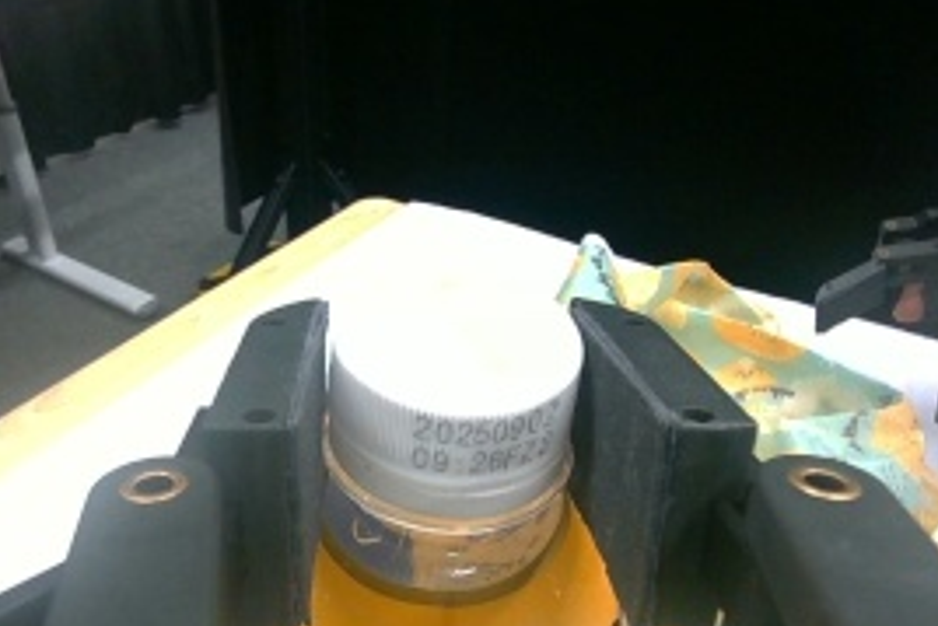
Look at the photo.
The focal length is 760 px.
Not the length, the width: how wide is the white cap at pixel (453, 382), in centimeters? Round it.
roughly 3 cm
